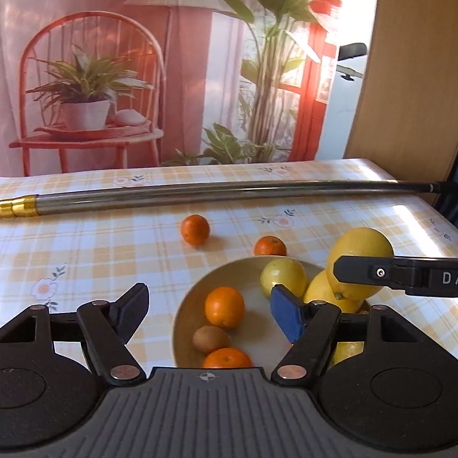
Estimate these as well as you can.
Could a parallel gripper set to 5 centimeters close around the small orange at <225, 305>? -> yep
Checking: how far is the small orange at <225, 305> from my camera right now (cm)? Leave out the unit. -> 22.9
